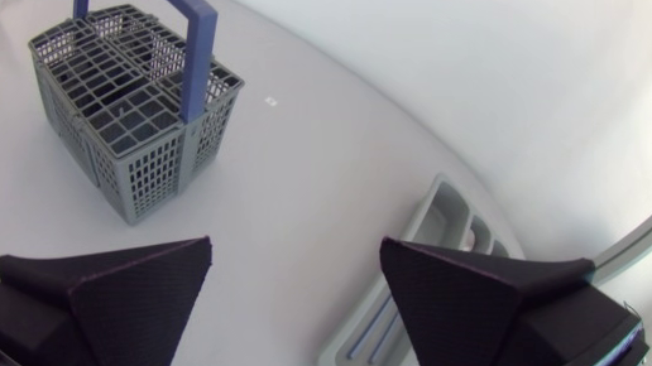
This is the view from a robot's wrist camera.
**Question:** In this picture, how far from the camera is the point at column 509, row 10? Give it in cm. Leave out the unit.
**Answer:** 41.4

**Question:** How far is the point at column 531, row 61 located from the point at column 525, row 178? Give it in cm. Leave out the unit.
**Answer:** 30.5

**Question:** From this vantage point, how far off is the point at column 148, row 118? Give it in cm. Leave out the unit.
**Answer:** 18.4

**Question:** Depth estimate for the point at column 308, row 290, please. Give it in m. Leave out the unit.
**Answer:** 0.300

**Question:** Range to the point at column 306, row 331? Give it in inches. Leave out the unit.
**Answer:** 10.7

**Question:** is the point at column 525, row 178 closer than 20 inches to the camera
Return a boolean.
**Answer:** False

